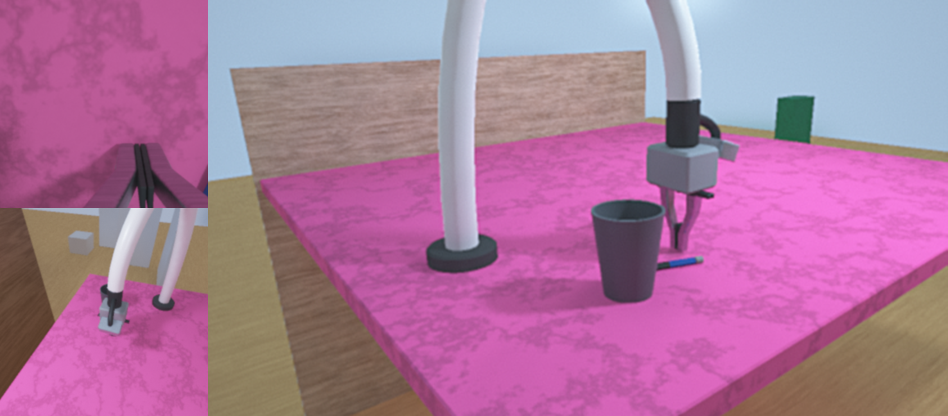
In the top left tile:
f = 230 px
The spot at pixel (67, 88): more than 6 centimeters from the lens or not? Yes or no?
Yes

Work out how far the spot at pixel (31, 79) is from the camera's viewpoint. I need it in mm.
116 millimeters

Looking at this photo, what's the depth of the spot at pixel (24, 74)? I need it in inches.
4.6 inches

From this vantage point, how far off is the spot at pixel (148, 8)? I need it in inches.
4.0 inches

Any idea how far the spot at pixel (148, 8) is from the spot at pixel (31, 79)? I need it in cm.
6.6 centimeters

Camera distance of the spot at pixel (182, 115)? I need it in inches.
4.6 inches

